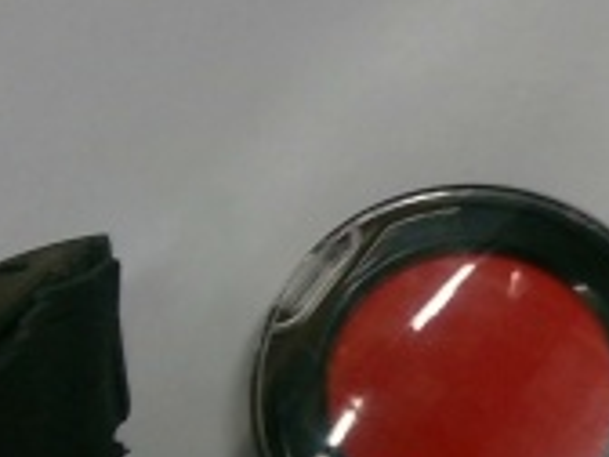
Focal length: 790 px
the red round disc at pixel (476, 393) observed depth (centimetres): 10.6
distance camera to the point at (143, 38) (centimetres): 15.9
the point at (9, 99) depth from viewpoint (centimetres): 15.6
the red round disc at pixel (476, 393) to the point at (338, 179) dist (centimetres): 4.7
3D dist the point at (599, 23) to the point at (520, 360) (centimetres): 7.4
